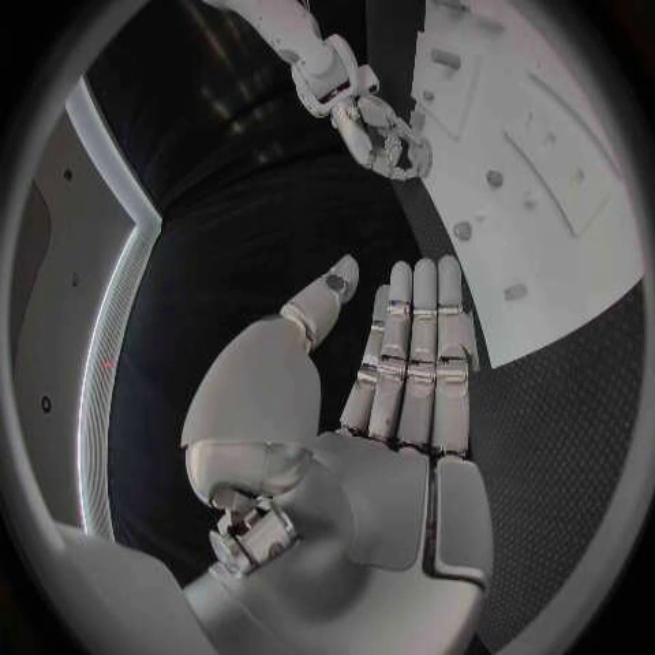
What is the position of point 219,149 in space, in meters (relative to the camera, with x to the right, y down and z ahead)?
(-0.770, -0.994, 0.911)

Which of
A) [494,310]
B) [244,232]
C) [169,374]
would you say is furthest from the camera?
[244,232]

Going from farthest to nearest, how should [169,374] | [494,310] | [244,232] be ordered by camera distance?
[244,232] > [169,374] > [494,310]

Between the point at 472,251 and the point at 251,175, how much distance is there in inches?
58.89

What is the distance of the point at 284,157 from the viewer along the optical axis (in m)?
1.10

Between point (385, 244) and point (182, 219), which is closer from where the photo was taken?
point (385, 244)

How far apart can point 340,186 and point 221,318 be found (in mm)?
910

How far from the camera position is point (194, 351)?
0.73m

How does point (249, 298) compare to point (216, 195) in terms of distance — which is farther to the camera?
point (216, 195)

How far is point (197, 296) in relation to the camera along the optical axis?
2.748 feet

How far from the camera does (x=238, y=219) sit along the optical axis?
3.303ft

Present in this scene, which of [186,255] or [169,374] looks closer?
[169,374]

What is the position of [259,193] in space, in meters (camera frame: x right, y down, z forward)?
(-0.476, -0.734, 1.073)

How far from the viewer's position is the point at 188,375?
695mm

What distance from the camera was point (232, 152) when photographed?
37.86 inches

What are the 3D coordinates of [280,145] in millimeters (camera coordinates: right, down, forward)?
(-346, -1016, 1015)

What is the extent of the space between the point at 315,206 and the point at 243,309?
0.60m

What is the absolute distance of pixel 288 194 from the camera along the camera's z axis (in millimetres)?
1031

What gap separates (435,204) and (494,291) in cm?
17.5

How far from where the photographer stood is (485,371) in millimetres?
214

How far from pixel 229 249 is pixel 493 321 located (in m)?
1.13

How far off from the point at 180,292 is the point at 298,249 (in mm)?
727

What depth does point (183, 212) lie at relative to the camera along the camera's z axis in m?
1.16
